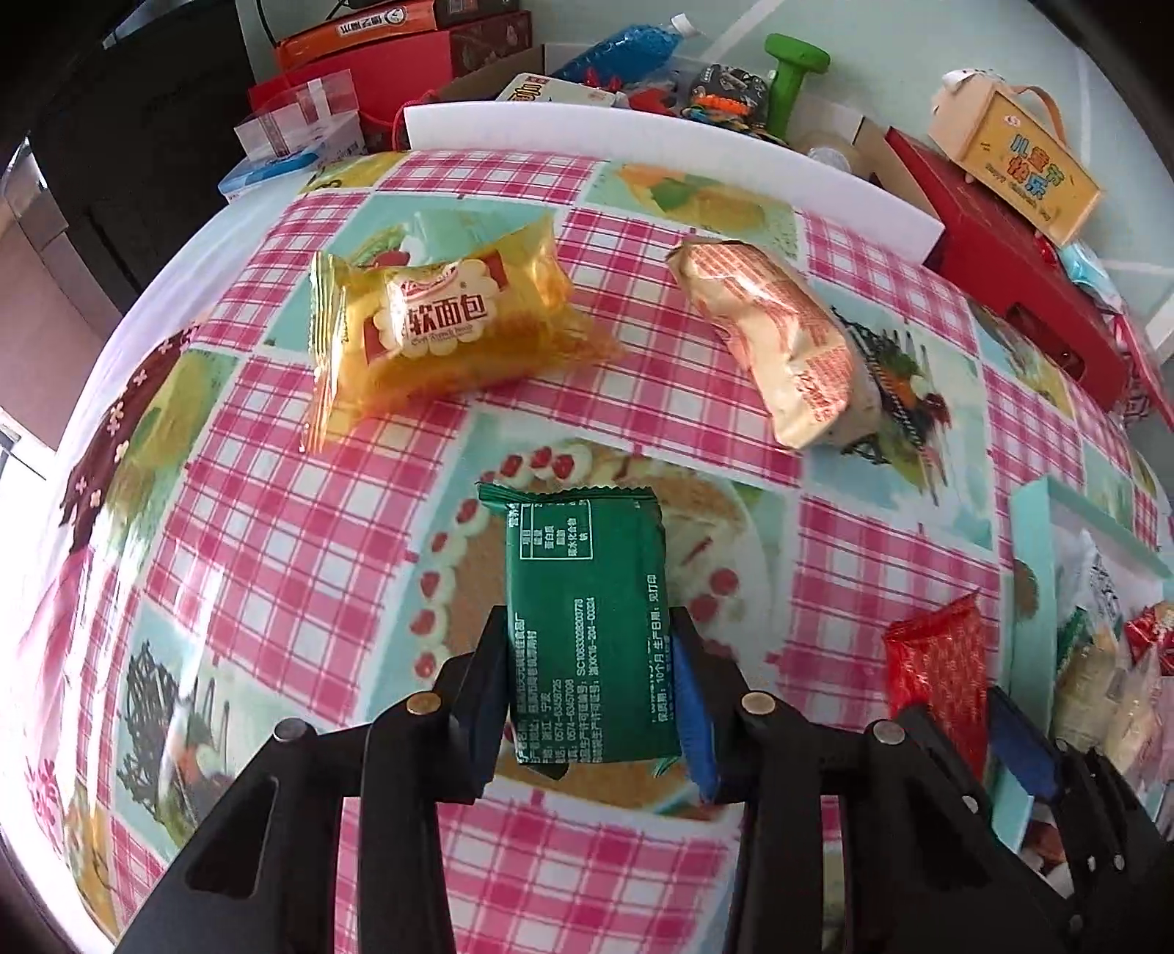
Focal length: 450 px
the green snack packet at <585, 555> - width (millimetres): 38
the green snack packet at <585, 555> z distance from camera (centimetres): 11.1
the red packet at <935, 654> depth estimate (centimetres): 11.1
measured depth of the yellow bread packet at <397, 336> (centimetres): 12.1
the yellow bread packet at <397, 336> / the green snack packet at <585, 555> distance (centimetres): 8.5
